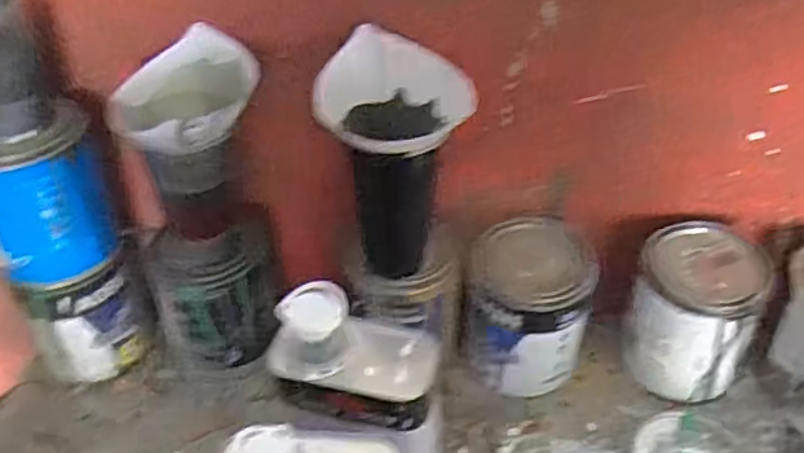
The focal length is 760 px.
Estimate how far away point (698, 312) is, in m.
0.638
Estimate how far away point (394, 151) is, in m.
0.570
